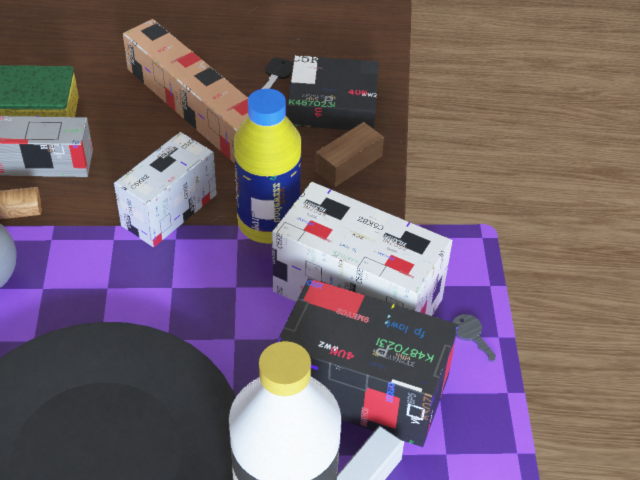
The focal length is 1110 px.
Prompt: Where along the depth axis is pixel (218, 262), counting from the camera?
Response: Approx. 952 millimetres

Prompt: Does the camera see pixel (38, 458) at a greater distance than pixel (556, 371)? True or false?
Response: False

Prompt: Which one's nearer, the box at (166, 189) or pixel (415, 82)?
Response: The box at (166, 189)

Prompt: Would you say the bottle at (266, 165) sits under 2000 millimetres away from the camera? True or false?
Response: True

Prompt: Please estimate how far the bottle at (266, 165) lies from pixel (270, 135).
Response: Approx. 25 millimetres

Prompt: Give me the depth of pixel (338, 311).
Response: Approx. 831 millimetres

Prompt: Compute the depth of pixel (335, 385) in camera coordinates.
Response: Approx. 818 millimetres

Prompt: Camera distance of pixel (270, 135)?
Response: Approx. 885 millimetres

